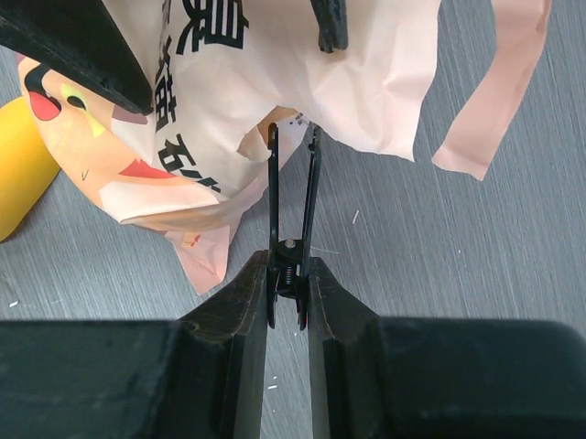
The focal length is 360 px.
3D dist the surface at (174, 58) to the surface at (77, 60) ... 2.8 centimetres
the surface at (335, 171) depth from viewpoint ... 30.2 centimetres
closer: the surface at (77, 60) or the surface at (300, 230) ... the surface at (77, 60)
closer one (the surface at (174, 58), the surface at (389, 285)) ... the surface at (174, 58)
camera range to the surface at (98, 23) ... 11.8 centimetres
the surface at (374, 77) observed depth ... 12.7 centimetres
